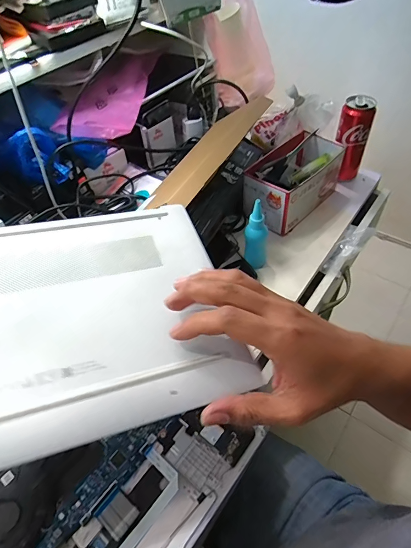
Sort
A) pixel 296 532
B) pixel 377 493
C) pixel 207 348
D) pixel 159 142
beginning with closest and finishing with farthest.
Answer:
1. pixel 207 348
2. pixel 296 532
3. pixel 159 142
4. pixel 377 493

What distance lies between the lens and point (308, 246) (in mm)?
588

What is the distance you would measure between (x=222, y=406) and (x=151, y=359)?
0.07 m

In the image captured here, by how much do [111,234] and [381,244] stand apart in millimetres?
1537

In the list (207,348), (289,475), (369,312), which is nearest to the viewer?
(207,348)

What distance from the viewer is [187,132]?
0.77 meters

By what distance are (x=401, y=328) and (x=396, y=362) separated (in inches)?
47.27

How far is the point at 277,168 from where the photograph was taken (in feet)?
2.08

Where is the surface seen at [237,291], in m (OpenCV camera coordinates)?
(0.024, 0.014, 0.269)

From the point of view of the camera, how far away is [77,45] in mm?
511

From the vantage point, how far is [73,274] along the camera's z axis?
0.33 meters

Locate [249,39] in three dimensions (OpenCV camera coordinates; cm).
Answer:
(10.3, -54.8, 82.0)

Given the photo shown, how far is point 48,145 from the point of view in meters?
0.53

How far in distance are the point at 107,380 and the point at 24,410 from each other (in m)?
0.06

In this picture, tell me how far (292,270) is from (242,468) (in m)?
0.30

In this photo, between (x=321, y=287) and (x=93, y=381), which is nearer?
(x=93, y=381)

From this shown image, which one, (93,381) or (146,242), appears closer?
(93,381)

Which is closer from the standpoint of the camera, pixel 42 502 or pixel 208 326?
pixel 208 326

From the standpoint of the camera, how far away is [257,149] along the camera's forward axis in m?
0.68

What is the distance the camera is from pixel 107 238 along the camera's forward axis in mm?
367

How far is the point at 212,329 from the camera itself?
260 millimetres

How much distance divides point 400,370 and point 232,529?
39.5cm

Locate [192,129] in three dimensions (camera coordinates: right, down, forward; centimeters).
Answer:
(-2.8, -31.2, 75.9)
